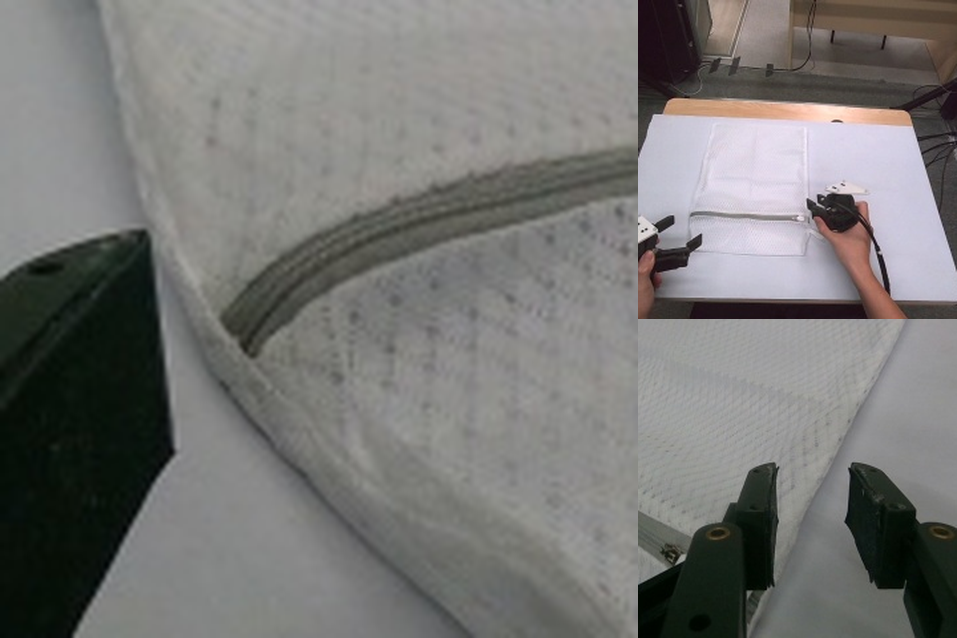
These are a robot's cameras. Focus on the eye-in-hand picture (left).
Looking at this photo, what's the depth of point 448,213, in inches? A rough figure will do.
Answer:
about 7in
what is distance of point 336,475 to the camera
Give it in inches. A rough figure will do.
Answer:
about 6in
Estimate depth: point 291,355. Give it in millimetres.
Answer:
about 166mm
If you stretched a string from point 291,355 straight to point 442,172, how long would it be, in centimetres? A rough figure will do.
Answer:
about 5cm
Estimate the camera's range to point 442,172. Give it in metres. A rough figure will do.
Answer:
about 0.19m
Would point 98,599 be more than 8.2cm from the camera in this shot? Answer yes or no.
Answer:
yes
